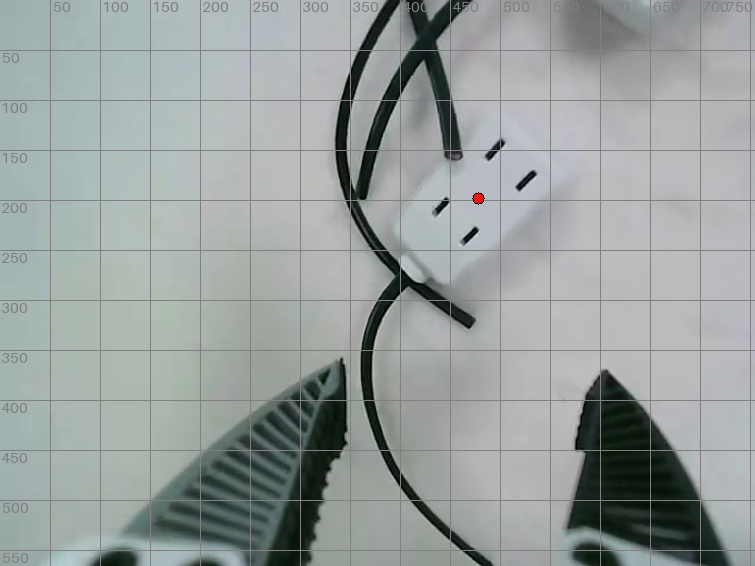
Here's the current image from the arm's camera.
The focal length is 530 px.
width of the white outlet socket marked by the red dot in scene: 30 millimetres
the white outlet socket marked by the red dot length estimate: 52 millimetres
